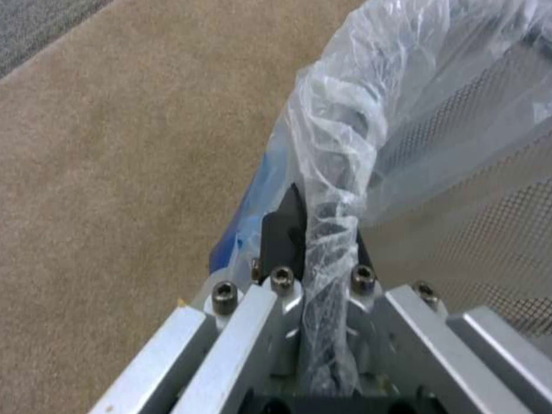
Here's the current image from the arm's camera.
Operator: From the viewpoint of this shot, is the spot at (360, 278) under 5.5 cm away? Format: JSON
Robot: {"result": false}
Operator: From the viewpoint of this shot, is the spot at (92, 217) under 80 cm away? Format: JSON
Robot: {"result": true}
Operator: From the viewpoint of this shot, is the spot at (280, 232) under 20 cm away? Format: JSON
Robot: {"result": true}
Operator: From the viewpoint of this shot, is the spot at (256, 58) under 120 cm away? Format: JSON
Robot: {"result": true}
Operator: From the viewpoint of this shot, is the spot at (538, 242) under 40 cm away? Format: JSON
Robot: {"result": true}
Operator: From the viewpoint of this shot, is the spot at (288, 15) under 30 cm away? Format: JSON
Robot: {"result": false}
